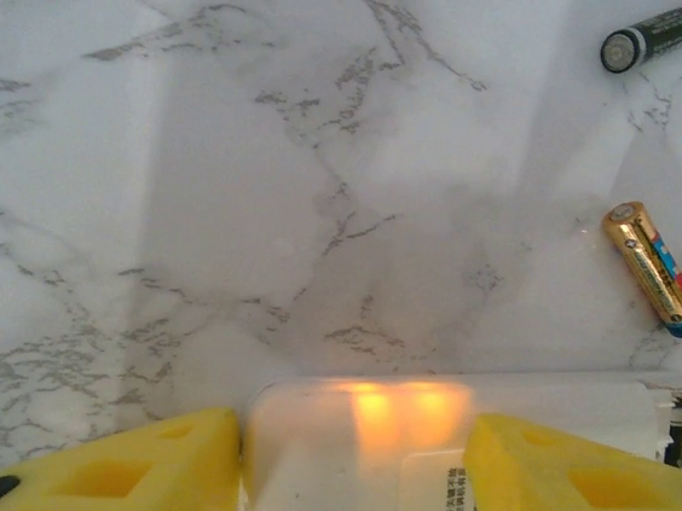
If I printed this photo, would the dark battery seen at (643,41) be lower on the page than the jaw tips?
No.
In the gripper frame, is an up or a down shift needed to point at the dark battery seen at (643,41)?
Up.
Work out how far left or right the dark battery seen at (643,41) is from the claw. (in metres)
Right: 0.068 metres.
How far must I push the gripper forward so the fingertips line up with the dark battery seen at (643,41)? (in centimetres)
6.1 centimetres.
